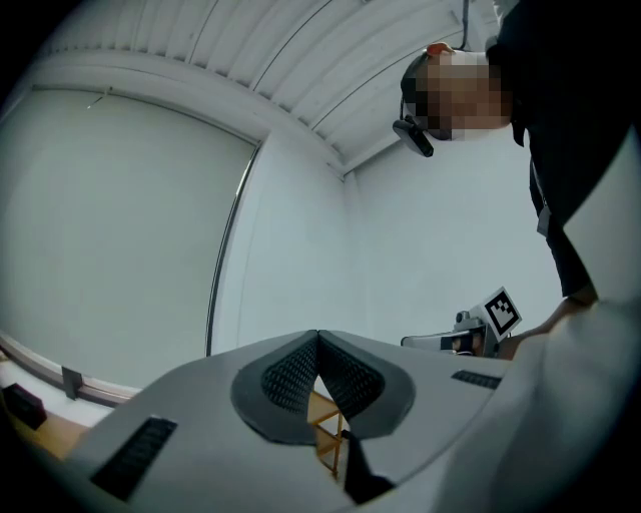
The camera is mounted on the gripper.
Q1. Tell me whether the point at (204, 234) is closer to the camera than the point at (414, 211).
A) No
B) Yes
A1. B)

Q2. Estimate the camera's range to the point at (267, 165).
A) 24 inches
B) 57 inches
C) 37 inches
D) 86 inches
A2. C)

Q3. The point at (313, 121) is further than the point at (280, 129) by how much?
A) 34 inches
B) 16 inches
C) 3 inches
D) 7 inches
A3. D)

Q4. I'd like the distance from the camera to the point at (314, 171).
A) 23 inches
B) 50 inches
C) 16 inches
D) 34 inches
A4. B)

